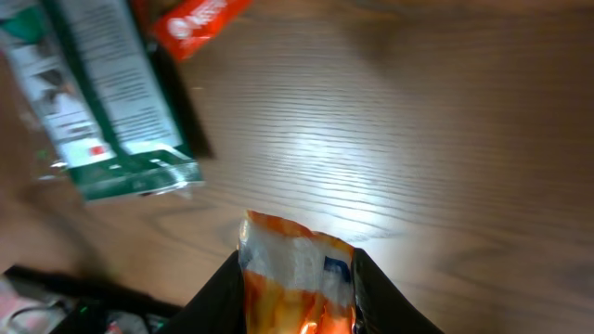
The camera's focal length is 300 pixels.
### depth of point (239, 28)
I need it in meters. Digits only.
0.230

### Identify whichever of point (286, 286) and point (566, 162) lies farther from the camera.
point (566, 162)

### which of point (325, 278) and point (94, 190) does the camera see from farther away
point (94, 190)

### What distance is point (184, 113) from the camera at? I need it in meters. Digits only.
0.279

### Distance of point (551, 301) from the lens? I need it in meters. Digits only.
0.267

### What's the length of the vector from point (286, 286) to point (551, 301)? I need it in meters. Digits only.
0.310

### Point (94, 190) is how far from point (566, 162)? I need it in meters. Digits only.
0.406

